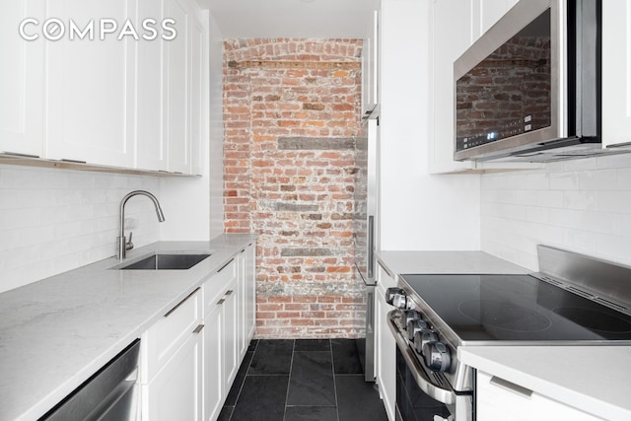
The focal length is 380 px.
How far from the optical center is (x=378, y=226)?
247 cm

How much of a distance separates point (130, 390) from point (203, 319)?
0.67 metres

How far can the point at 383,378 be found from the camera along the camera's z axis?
2258 mm

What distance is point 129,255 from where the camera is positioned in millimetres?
2266

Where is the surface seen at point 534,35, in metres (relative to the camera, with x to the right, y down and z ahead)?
(0.67, -0.53, 1.16)

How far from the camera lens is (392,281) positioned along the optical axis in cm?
199

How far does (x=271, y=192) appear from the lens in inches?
135

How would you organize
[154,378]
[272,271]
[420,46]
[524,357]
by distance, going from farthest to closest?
1. [272,271]
2. [420,46]
3. [154,378]
4. [524,357]

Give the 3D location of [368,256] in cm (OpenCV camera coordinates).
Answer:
(35, 31, 255)

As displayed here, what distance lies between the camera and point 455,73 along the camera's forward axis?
5.76 feet

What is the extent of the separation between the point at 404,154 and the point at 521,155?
1.05 meters

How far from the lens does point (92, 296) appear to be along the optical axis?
1417 mm

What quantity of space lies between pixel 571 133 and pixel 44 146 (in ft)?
5.12

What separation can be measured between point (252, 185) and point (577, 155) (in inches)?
99.3

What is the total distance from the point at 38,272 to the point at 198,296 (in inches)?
26.0

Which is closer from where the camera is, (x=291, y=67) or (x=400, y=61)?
(x=400, y=61)

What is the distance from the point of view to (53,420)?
79 centimetres

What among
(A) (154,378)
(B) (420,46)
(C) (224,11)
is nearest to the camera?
(A) (154,378)

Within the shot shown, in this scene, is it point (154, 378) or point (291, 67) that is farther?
point (291, 67)

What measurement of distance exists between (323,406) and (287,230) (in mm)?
1521

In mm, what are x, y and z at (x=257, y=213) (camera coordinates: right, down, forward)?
(-517, 27, 3426)

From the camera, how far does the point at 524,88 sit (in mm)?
1217

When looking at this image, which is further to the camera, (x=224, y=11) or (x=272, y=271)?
(x=272, y=271)
